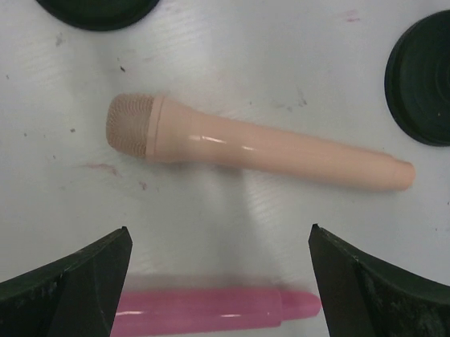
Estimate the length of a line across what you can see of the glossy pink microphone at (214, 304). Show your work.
Actual span ≈ 3.1 cm
Endpoints: (213, 289), (216, 330)
Apparent span = sqrt((216 - 213)^2 + (330 - 289)^2) = 41 px
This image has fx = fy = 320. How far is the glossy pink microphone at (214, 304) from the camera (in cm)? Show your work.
Distance = focal length * actual span / apparent span = 320 * 3.1 / 41 = 24.2 cm
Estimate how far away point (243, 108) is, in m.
0.254
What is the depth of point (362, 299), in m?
0.091
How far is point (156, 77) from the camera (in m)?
0.244
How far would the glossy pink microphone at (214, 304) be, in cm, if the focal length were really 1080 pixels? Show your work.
Distance = focal length * actual span / apparent span = 1080 * 3.1 / 41 = 81.7 cm
